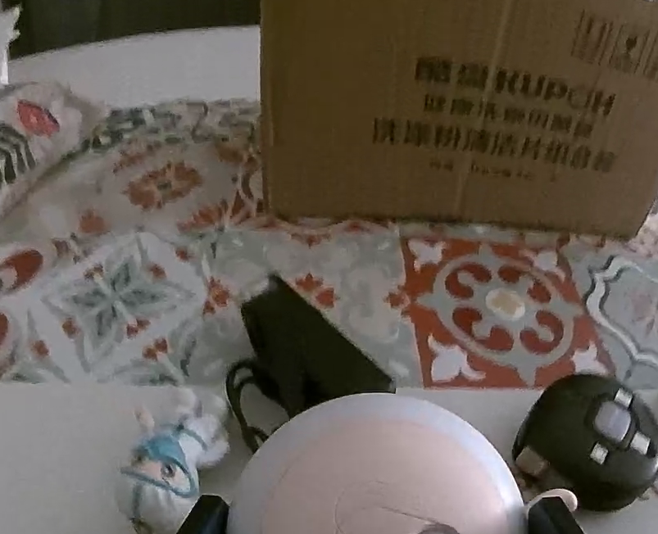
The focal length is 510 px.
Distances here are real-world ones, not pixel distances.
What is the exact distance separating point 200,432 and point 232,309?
0.241 ft

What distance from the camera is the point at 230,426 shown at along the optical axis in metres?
0.172

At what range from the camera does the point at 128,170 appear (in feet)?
1.038

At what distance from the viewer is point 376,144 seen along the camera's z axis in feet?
0.784

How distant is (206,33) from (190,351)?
546 mm

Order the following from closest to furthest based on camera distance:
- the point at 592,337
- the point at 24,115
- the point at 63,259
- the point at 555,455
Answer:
1. the point at 555,455
2. the point at 592,337
3. the point at 63,259
4. the point at 24,115

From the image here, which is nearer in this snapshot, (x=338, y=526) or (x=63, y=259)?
(x=338, y=526)

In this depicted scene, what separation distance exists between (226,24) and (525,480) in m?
0.703

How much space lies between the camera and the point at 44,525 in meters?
0.139

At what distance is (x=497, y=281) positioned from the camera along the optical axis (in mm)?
241

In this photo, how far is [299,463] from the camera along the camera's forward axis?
0.097 m

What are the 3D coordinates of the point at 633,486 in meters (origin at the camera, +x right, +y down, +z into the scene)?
(0.102, 0.070, 0.135)

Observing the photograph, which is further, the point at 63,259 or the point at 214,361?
the point at 63,259

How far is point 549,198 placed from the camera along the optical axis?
0.257m

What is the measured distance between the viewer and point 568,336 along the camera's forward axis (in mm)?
216

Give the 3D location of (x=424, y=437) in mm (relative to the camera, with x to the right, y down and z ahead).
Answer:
(20, 35, 99)

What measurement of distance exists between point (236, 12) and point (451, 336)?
2.077 feet

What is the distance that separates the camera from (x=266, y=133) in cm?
23.6

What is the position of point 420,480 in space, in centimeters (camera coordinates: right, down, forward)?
(1.8, 4.2, 9.3)

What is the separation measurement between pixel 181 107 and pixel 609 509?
1.323ft

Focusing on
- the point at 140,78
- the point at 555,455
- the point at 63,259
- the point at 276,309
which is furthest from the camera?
the point at 140,78

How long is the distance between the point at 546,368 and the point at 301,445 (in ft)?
0.464

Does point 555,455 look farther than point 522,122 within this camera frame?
No
